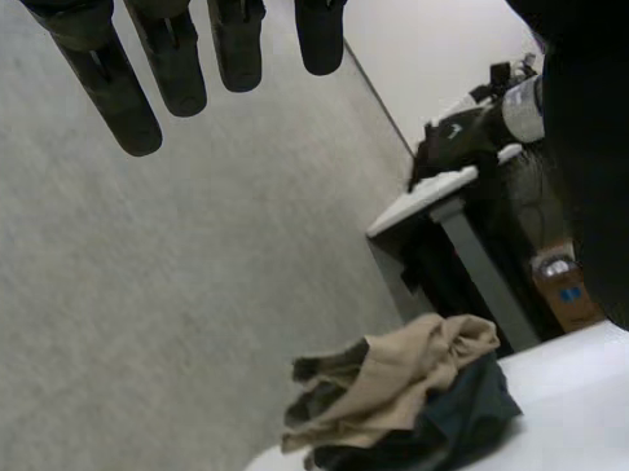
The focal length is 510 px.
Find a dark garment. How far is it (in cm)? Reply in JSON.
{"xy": [462, 422], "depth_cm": 53.3}
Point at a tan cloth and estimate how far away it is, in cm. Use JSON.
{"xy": [417, 359], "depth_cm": 55.7}
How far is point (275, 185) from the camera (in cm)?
142.6
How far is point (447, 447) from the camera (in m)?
0.525
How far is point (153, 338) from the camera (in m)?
0.867
